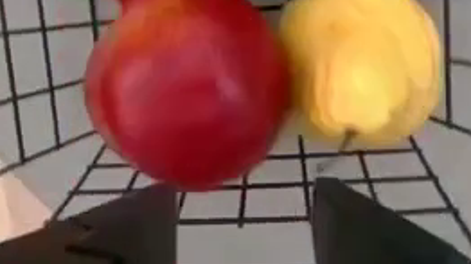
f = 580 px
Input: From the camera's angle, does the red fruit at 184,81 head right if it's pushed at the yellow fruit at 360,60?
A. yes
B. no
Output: A. yes
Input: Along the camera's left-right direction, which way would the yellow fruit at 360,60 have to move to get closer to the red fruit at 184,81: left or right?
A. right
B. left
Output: B. left
